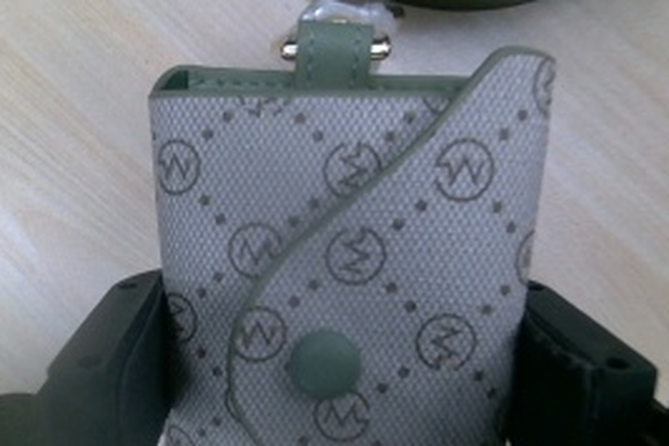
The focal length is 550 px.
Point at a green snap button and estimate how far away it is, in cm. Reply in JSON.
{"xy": [324, 357], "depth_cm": 7.4}
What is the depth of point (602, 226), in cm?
15.5
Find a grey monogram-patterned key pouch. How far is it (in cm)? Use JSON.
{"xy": [347, 179], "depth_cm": 7.2}
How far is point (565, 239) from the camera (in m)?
0.157
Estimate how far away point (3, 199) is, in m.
0.168
